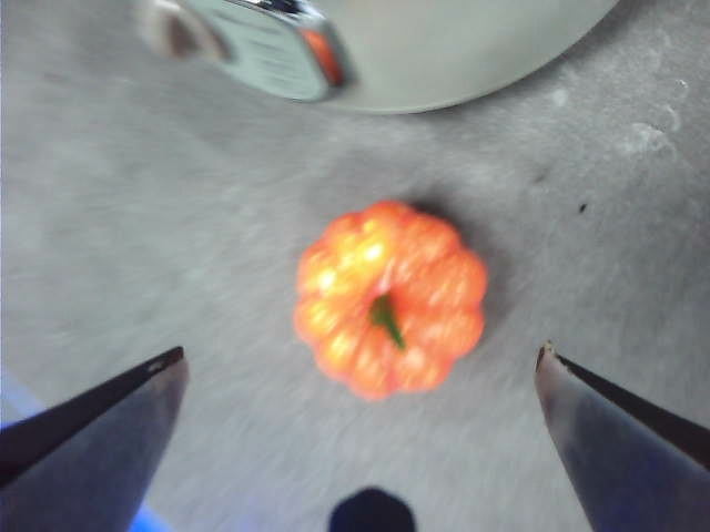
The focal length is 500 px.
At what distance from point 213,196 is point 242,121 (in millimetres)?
44

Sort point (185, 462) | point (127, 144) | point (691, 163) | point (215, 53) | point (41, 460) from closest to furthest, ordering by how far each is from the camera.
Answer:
point (41, 460) → point (215, 53) → point (691, 163) → point (185, 462) → point (127, 144)

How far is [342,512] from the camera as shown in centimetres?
24.7

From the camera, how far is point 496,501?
9.30 inches

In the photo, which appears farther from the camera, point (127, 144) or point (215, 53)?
point (127, 144)

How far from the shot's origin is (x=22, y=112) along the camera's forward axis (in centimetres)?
29.5

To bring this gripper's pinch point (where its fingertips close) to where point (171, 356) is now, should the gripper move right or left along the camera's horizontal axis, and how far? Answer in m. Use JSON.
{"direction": "left", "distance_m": 0.046}

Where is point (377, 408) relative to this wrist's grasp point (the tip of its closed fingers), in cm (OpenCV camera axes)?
(0.7, 4.6, 11.5)

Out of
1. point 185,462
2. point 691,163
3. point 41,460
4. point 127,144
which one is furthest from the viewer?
point 127,144

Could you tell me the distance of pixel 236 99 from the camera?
27.5 centimetres

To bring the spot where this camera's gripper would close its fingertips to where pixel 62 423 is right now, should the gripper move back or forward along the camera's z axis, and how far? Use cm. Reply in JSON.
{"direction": "back", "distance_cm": 4.6}

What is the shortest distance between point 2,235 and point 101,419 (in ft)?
0.846

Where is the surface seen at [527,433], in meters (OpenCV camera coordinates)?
(0.077, 0.080, 0.237)

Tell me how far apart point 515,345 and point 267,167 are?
0.156 metres

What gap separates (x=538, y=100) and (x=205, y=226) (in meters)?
0.184

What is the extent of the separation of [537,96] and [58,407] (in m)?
0.238

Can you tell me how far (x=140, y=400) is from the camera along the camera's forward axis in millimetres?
105

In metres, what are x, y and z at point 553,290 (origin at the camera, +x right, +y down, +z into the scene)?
(0.091, 0.013, 0.240)

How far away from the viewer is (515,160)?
24.8 cm

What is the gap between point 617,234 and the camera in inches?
9.36

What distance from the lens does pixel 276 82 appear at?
19.6 centimetres

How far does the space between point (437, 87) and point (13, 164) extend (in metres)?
0.251

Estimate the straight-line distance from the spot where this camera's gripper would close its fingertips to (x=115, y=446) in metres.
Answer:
0.061

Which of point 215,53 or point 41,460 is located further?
point 215,53

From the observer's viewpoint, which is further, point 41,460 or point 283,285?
point 283,285

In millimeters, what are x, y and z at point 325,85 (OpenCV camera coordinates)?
(-15, -68, 191)

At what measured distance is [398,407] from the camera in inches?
9.74
